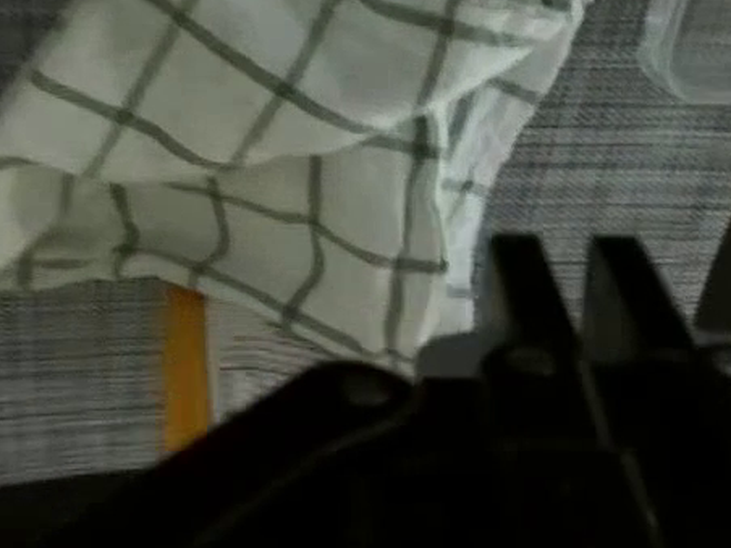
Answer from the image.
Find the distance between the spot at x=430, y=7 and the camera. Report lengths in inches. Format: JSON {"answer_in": 13.1}
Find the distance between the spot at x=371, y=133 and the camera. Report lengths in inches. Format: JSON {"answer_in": 13.6}
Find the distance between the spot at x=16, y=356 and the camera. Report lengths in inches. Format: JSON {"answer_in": 17.6}
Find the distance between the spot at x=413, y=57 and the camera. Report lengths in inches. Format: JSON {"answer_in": 13.2}
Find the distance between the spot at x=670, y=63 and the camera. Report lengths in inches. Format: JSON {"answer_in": 15.6}
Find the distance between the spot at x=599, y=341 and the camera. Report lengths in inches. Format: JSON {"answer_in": 6.2}
